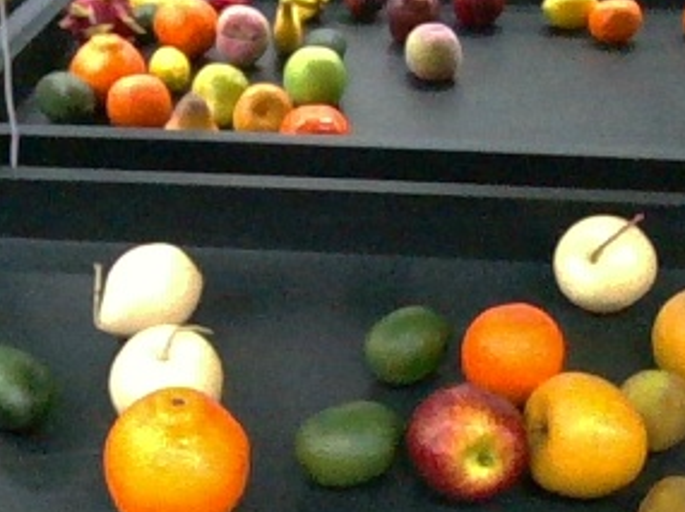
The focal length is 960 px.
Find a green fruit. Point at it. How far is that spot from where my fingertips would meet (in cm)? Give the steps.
Where the fingertips would meet: pixel (356, 481), depth ≈ 10.0 cm
Green fruit: pixel (347, 445), depth ≈ 65.6 cm
Forward = object depth − fingertip depth = 65.6 − 10.0 = 55.6 cm
Right of the fingertips ≈ 3.7 cm
Down from the fingertips ≈ 10.0 cm
Straight-line distance = √(forward² + right² + down²) = √(55.6² + 3.7² + 10.0²) = 56.6 cm
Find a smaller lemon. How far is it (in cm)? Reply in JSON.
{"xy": [171, 68], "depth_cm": 132.6}
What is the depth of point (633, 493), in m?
0.663
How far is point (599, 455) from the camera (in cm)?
63.2
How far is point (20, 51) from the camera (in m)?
1.287
